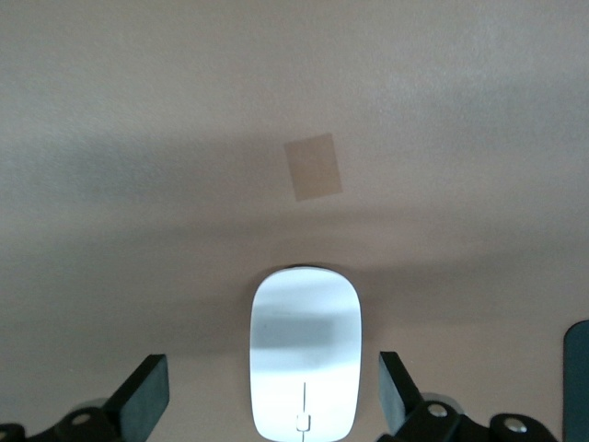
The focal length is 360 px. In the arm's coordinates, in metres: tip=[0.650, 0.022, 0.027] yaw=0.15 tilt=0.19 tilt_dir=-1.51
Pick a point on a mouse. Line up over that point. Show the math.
Mouse: at (306, 327)
Where the gripper would land: (278, 333)
Gap right in the image ≈ 0.015 m
Gap up in the image ≈ 0.003 m
Image right, in the arm's axes = (cos(yaw), sin(yaw)) = (cos(0.15), sin(0.15)) = (0.989, 0.149)
Image up, in the arm's axes = (-sin(yaw), cos(yaw)) = (-0.149, 0.989)
Move = gap right × image right + gap up × image up = 0.015 × (0.989, 0.149) + 0.003 × (-0.149, 0.989) = (0.014, 0.005) m
Goal = tip + move = (0.650, 0.022) + (0.014, 0.005) = (0.664, 0.027) m
Distance to move = √(0.014² + 0.005²) = 0.015 m
Lined up before moving (within 0.02 m)? 0.015 < 0.02, so yes
